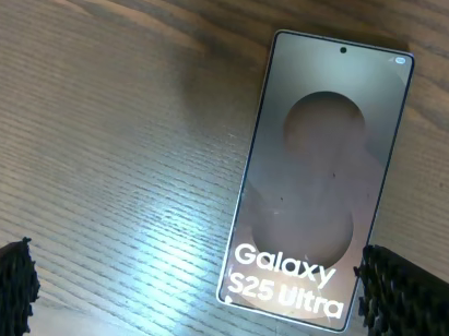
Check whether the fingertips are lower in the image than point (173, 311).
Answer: No.
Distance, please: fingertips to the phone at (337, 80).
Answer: Around 137 millimetres, I'd say.
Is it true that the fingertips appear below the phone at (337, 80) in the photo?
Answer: Yes.
